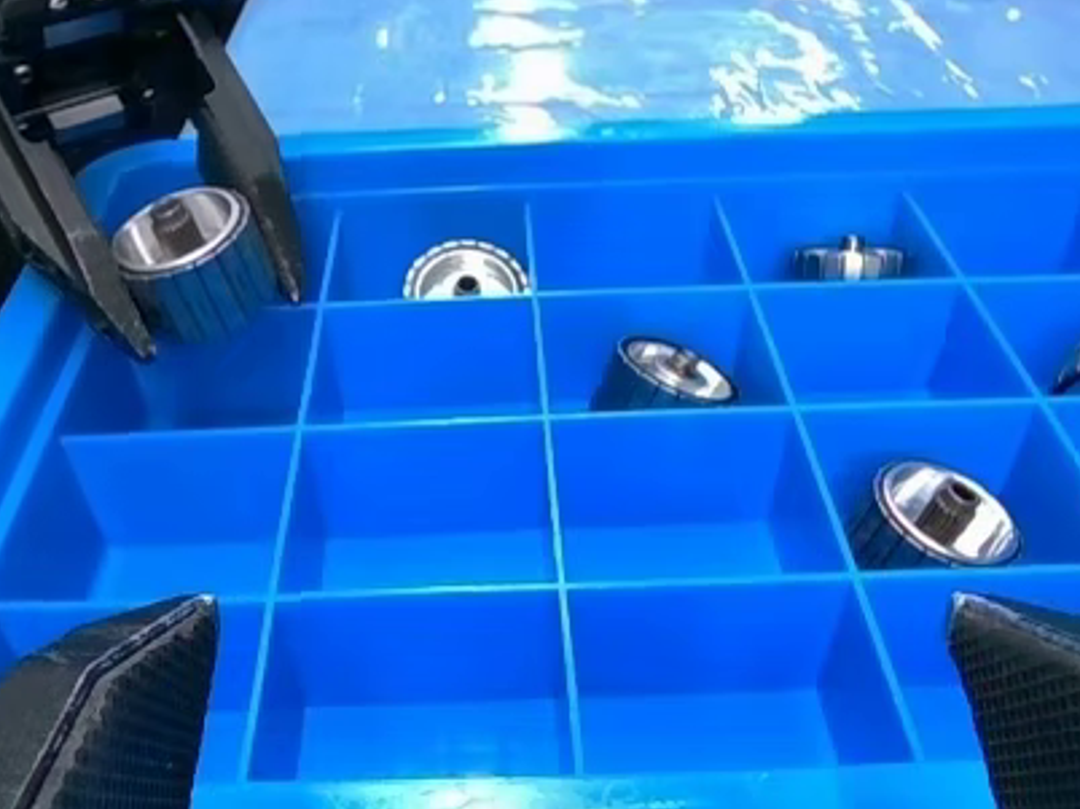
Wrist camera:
**Question:** How wide is the metal roller @ x=194, y=262 where the fingers would close on it? No need to be exact. Say it as you would aloud.
**Answer:** three centimetres

**Question:** How far does the camera sit from the metal roller @ x=194, y=262? No need to be exact. Say it as you would aloud.
**Answer:** twenty-three centimetres

